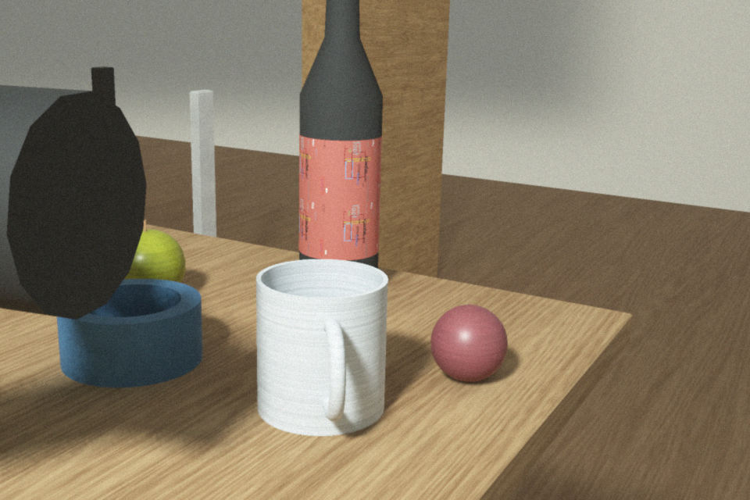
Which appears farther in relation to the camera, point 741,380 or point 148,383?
point 741,380

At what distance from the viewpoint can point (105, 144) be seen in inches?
16.39

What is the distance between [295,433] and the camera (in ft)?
1.894

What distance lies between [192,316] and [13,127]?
31.1 cm

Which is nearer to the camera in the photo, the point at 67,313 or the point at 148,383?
the point at 67,313

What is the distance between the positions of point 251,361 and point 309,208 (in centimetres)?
18.0

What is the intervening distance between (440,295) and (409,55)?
214.4 cm

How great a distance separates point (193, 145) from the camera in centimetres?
247.9

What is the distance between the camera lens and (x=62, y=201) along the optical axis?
1.282 ft

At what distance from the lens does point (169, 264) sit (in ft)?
2.605

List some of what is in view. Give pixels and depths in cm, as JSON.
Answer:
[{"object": "ball", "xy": [469, 343], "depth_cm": 63.3}]

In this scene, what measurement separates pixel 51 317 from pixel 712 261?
3.406m

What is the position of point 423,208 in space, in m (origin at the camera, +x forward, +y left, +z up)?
(3.166, -0.173, 0.145)

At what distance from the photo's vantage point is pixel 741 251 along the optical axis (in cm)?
388.5

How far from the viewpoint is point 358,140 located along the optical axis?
0.793 meters

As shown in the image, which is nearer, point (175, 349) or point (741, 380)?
point (175, 349)

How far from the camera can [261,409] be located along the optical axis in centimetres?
59.7

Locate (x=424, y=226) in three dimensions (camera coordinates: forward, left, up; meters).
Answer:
(3.194, -0.177, 0.085)
